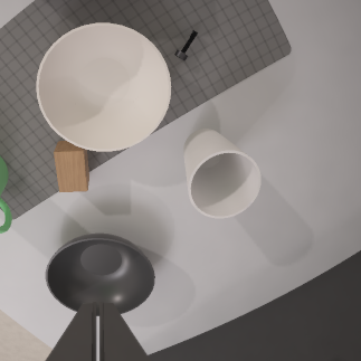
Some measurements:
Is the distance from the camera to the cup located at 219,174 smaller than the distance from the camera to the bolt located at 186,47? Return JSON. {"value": false}
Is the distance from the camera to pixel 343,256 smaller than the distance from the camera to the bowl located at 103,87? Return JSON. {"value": false}
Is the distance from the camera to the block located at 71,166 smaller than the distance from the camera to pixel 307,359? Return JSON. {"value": true}
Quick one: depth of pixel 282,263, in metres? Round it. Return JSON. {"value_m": 0.61}
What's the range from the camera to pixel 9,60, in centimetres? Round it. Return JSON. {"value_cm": 37}
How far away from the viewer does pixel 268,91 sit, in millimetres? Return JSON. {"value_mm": 452}
